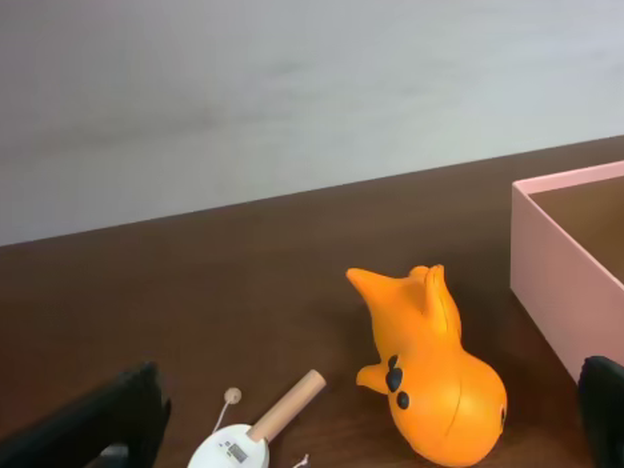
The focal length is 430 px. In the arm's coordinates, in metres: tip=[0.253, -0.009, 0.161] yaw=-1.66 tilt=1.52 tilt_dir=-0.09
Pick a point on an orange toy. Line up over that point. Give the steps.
Orange toy: at (442, 387)
Where the gripper would land: below the image
Offset right in the image ~ 0.020 m
Offset up in the image ~ 0.088 m
Image right, in the arm's axes = (cos(yaw), sin(yaw)) = (cos(-1.66), sin(-1.66)) = (-0.089, -0.996)
Image up, in the arm's axes = (-sin(yaw), cos(yaw)) = (0.996, -0.089)
Move = offset right * image right + offset up * image up = 0.020 * (-0.089, -0.996) + 0.088 * (0.996, -0.089) = (0.086, -0.028) m
Target = tip + move = (0.253, -0.009) + (0.086, -0.028) = (0.339, -0.037) m
Length of the move = sqrt(0.086**2 + (-0.028)**2) = 0.090 m
Lined up before moving (within 0.02 m)? 0.090 >= 0.02, so no
